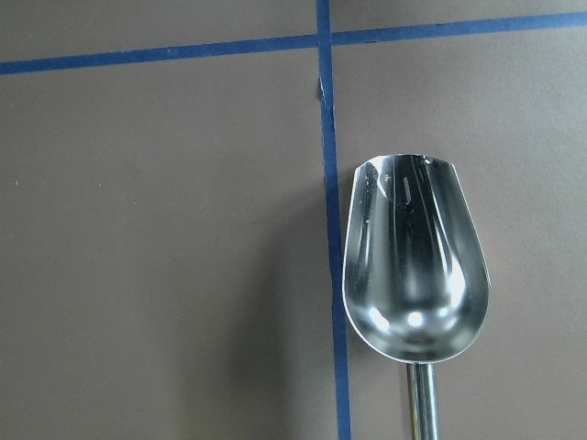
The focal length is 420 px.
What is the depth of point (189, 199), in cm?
33.5
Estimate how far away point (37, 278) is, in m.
0.34
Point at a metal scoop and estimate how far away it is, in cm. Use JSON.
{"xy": [415, 276], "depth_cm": 29.8}
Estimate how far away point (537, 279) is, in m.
0.32
